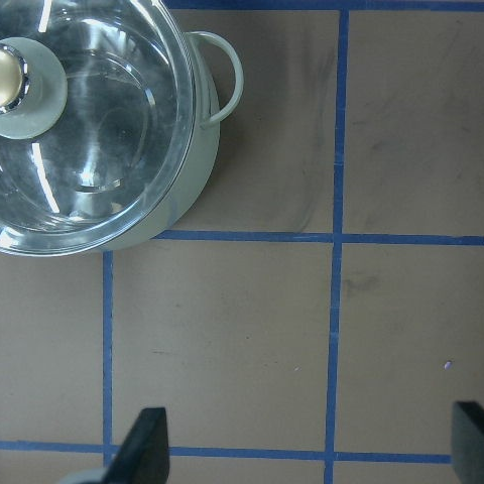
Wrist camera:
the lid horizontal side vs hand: Left.
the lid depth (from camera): 401 millimetres.
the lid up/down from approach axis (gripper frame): Up: 92 millimetres.
